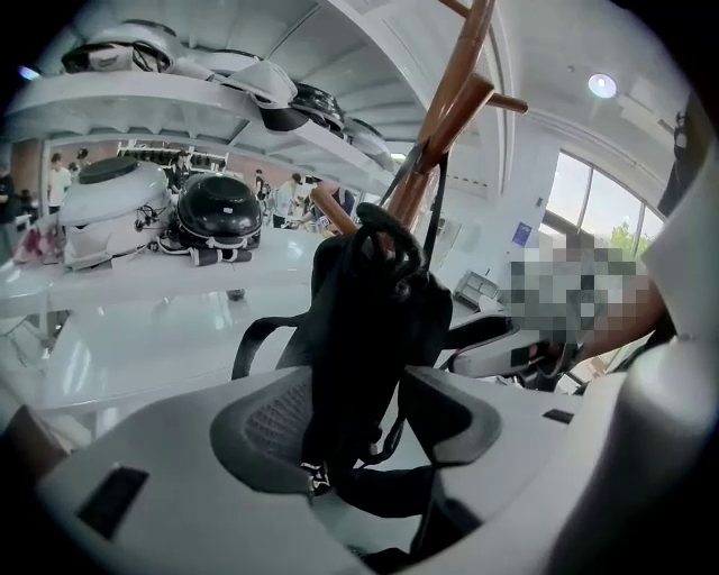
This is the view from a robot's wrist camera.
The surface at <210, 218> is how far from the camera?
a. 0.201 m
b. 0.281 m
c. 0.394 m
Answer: c
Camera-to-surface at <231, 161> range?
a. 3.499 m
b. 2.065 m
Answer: a
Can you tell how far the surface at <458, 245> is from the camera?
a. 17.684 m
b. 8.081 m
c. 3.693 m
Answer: c
